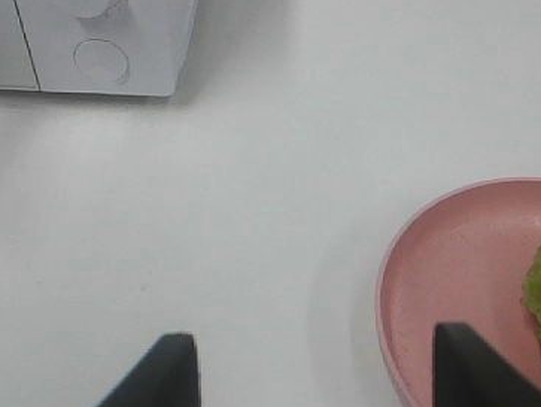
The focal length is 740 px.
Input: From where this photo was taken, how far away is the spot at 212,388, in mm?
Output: 388
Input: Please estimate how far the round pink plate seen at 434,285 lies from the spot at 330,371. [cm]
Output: 7.9
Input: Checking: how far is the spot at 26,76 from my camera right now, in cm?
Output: 51.4
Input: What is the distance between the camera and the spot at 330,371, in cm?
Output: 39.3
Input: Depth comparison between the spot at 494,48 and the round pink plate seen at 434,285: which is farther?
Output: spot at 494,48
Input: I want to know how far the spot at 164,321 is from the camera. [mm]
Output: 415
